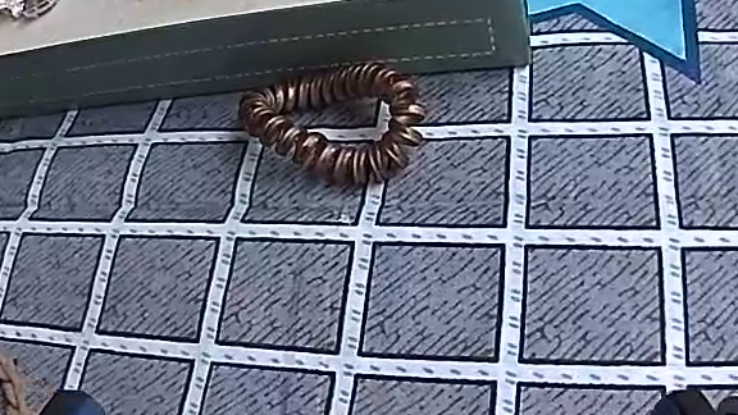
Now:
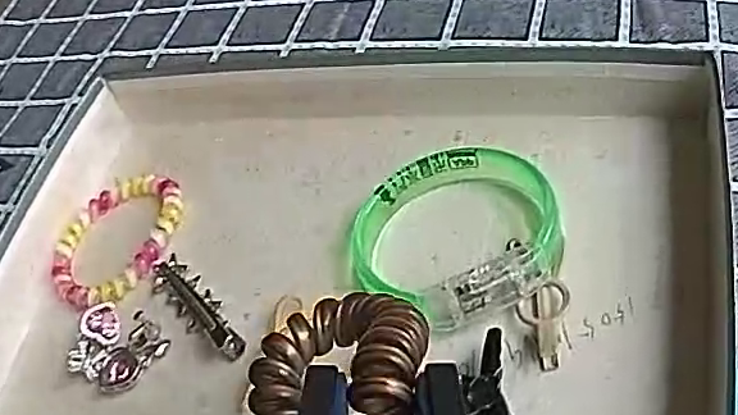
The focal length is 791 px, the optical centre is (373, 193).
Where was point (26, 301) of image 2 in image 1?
out of view
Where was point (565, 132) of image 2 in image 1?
out of view
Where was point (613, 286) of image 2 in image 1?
out of view
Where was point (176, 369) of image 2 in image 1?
out of view
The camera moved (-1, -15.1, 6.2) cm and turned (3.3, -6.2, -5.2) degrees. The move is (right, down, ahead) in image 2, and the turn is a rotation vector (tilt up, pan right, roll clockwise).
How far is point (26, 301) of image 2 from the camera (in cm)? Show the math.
Same point in image 1: out of view, so can't triangulate
Estimated depth ~ 33.1 cm
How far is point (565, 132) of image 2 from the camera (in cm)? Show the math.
Same point in image 1: out of view, so can't triangulate
Estimated depth ~ 31.6 cm
